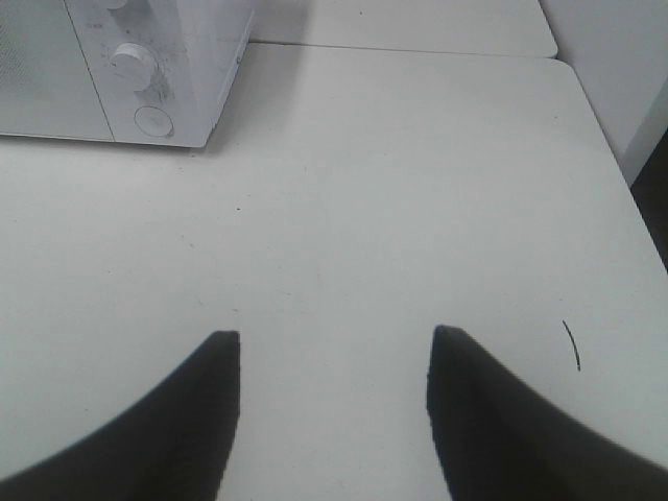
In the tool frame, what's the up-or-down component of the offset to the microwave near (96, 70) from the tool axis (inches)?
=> Up 1.5 in
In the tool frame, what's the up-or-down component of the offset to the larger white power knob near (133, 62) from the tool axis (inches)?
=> Up 1.9 in
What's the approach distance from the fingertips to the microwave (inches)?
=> 15.3 in
